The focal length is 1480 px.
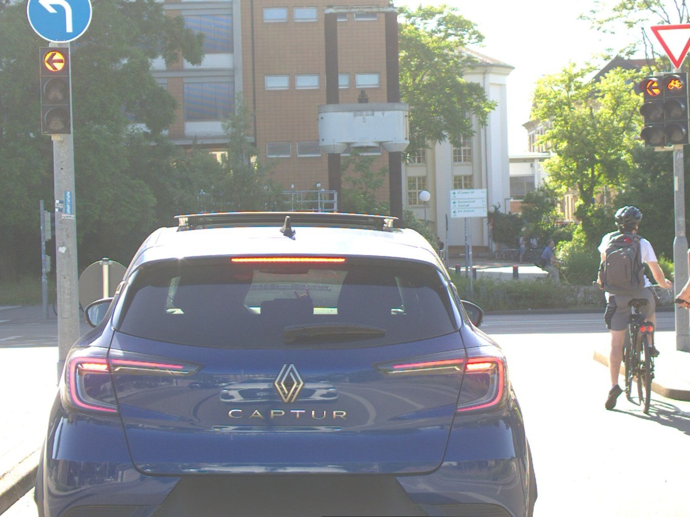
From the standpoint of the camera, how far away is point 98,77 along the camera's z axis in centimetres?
5422

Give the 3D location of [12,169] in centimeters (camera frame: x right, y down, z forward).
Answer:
(-1143, -303, 5072)

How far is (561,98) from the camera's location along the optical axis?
3126 inches

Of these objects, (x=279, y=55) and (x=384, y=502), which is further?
(x=279, y=55)

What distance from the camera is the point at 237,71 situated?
261 feet

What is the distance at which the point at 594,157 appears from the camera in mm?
76552

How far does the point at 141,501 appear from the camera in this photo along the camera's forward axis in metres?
4.84

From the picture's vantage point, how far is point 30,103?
2092 inches

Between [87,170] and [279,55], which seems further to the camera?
[279,55]

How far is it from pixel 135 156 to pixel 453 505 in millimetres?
49012

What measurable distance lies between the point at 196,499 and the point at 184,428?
0.77 feet

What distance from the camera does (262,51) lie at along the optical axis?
79.4 meters

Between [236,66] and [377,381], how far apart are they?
7568 cm

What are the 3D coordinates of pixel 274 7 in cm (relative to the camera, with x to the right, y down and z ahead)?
(-378, -1344, 7939)

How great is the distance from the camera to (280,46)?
79.4 meters

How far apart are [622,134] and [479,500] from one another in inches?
2848

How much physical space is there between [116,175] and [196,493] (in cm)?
4847

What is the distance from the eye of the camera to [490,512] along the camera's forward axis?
4962 millimetres

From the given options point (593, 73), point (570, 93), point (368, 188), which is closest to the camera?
point (368, 188)

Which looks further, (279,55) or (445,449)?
(279,55)

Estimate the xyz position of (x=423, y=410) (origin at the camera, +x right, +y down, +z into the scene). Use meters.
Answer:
(0.26, 0.50, 4.91)

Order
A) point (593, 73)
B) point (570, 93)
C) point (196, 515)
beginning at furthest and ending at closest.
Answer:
1. point (570, 93)
2. point (593, 73)
3. point (196, 515)

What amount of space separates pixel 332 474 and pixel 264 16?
75.9 m
